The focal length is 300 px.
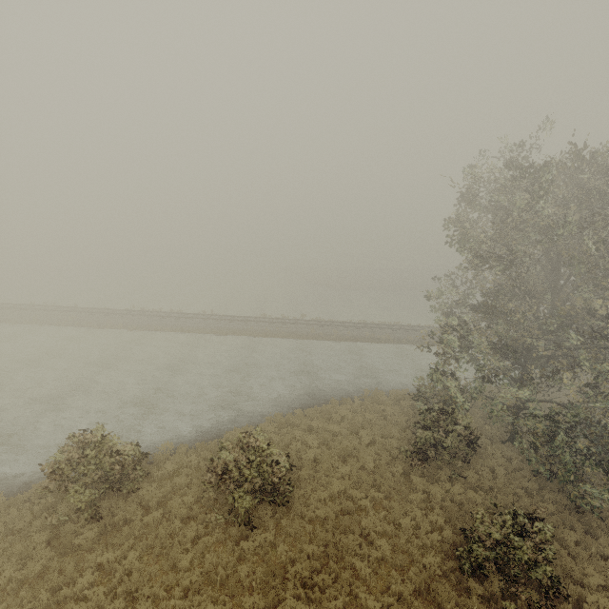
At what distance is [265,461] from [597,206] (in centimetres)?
1535

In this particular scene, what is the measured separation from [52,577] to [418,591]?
1059 centimetres

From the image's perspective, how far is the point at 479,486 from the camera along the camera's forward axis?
13.5 metres

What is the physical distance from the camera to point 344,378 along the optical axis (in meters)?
23.7

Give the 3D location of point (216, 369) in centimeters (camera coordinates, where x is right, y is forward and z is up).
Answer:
(-683, 2362, -506)

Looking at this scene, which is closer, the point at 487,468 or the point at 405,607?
the point at 405,607

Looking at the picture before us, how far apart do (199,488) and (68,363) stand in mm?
17478

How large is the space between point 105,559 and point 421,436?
39.6 feet

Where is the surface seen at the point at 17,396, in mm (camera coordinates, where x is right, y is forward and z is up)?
(-17077, 18125, -5466)

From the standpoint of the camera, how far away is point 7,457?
1346 centimetres

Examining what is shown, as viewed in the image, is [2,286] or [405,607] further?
[2,286]

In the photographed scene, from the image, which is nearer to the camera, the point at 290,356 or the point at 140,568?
the point at 140,568

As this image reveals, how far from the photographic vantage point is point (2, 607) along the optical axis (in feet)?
26.0

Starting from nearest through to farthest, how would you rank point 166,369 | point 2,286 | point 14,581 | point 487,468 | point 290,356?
1. point 14,581
2. point 487,468
3. point 166,369
4. point 290,356
5. point 2,286

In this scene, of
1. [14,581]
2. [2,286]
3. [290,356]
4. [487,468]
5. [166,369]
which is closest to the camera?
[14,581]

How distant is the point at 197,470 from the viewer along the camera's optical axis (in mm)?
13312

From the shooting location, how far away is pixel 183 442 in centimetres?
1512

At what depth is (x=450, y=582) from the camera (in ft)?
31.7

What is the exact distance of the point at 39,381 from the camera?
20.0 metres

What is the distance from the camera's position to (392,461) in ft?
47.7
